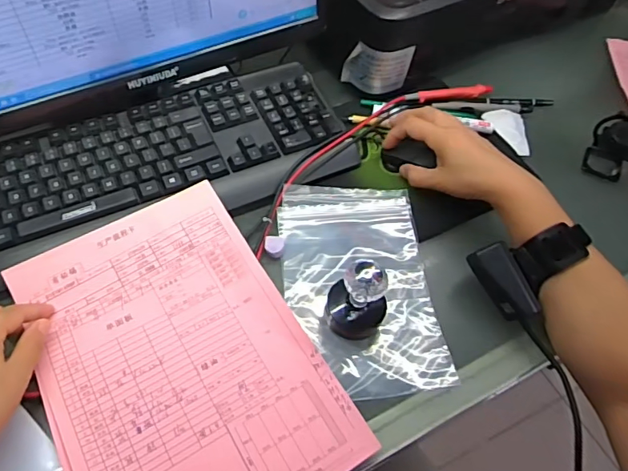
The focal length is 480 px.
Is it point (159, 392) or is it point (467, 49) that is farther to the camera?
point (467, 49)

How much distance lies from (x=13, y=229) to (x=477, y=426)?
59.5 cm

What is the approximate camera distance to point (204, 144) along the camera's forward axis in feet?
1.670

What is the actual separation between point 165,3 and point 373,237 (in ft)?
1.031

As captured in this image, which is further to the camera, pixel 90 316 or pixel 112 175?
pixel 112 175

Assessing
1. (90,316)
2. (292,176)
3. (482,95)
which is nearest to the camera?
(90,316)

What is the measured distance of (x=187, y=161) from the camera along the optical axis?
0.494 meters

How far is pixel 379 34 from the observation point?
0.548 meters

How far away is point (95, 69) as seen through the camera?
1.522ft

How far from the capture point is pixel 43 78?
17.36 inches

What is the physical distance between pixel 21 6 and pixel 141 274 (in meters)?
0.258

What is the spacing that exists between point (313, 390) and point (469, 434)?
345 mm

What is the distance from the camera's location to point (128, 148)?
1.600ft

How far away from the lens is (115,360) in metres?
0.400

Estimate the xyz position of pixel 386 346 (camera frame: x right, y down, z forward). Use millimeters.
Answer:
(63, 99, 442)

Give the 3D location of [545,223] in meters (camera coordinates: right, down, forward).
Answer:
(0.209, -0.012, 0.460)

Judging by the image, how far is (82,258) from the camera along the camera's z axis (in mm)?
442

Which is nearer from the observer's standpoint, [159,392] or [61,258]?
[159,392]

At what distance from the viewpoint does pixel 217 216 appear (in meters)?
0.477

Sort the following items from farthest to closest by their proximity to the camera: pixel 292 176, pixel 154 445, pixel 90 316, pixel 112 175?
pixel 292 176, pixel 112 175, pixel 90 316, pixel 154 445

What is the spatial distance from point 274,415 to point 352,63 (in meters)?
0.413

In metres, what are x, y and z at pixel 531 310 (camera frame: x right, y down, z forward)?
(0.191, 0.066, 0.450)

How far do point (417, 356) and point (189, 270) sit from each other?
223mm
